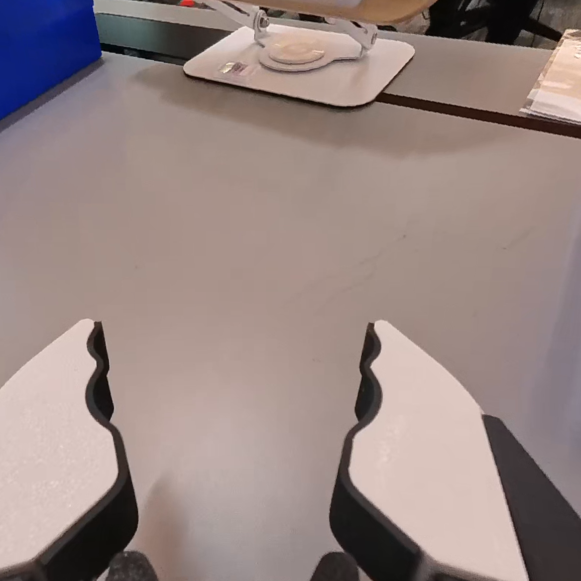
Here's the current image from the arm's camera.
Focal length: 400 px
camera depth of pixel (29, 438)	7.1 cm
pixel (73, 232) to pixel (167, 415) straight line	17.8 cm
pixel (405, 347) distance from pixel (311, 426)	10.3 cm
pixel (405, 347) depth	11.3 cm
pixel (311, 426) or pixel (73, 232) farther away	pixel (73, 232)
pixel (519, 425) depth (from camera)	20.7 cm
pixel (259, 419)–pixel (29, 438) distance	14.0 cm
